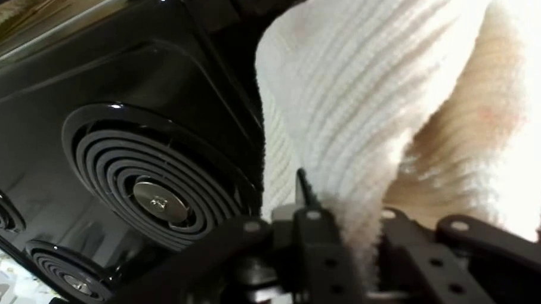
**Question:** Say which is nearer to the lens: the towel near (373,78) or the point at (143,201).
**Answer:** The towel near (373,78) is the nearer one.

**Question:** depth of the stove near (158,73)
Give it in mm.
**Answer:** I'd estimate 304 millimeters.

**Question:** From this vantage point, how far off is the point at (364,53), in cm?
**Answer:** Around 13.0 centimeters.

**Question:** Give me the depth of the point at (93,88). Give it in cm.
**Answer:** Close to 35.1 centimeters.

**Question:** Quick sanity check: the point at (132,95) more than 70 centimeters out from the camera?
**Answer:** Nope.

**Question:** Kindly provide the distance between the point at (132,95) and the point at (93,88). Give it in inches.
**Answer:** Straight line: 1.6 inches.

